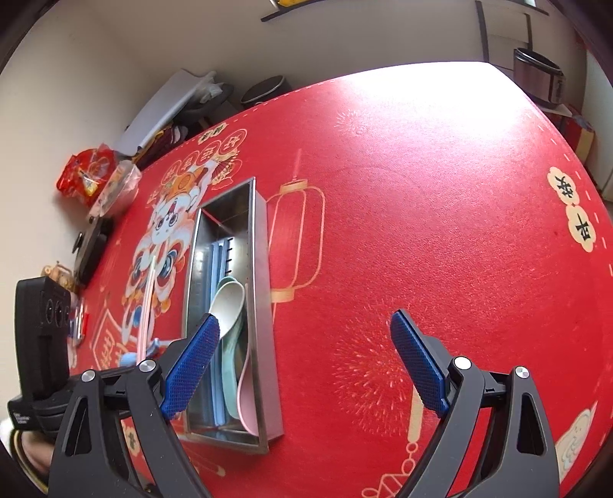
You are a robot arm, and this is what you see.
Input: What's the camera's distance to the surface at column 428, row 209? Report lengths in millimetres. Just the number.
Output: 205
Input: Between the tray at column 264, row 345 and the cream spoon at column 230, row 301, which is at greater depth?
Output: cream spoon
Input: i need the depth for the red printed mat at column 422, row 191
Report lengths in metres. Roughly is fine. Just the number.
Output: 0.22
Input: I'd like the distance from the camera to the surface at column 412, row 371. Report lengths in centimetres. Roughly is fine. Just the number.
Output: 8
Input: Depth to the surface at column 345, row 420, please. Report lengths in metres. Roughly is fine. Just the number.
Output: 0.16
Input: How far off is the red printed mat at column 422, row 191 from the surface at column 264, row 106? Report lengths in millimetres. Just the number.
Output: 432
